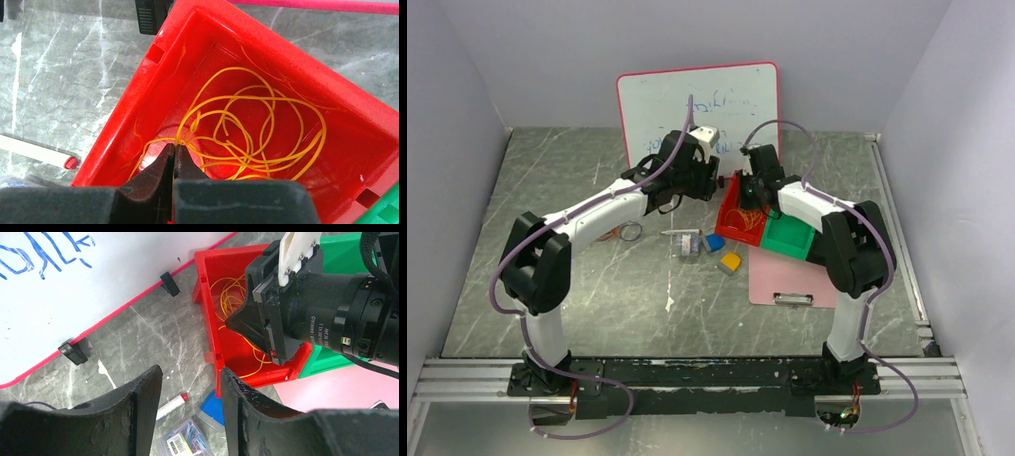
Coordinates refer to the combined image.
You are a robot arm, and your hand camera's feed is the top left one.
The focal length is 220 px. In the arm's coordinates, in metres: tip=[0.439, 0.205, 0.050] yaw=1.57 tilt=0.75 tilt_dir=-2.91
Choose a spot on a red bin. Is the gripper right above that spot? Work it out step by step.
Red bin: pixel (118, 128)
Spot straight below the gripper: (187, 139)
Gap right in the image: about -0.021 m
Gap up in the image: about 0.020 m
Image right, in the arm's axes = (cos(yaw), sin(yaw)) = (cos(1.57), sin(1.57)) = (0.001, 1.000)
Image up, in the arm's axes = (-sin(yaw), cos(yaw)) = (-1.000, 0.001)
Move = gap right * image right + gap up * image up = -0.021 * (0.001, 1.000) + 0.020 * (-1.000, 0.001) = (-0.020, -0.021) m
Target = tip + move = (0.439, 0.205) + (-0.020, -0.021) = (0.419, 0.184) m
Distance to move = sqrt((-0.020)^2 + (-0.021)^2) = 0.029 m
Lined up (within 0.02 m)? 0.029 >= 0.02, so no
